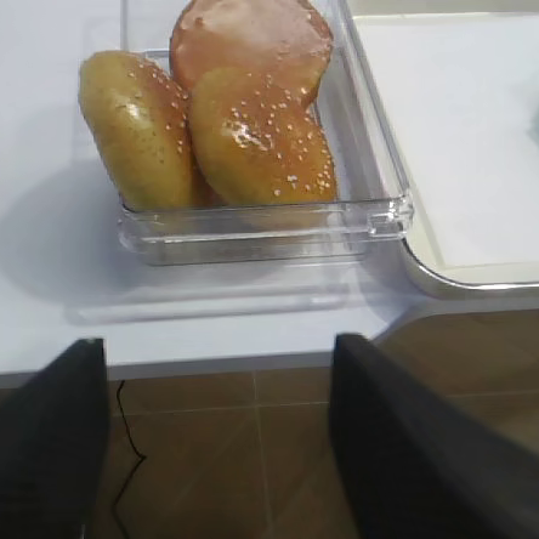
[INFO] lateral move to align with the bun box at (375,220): 7.6 centimetres to the right
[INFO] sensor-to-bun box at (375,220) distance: 27.7 centimetres
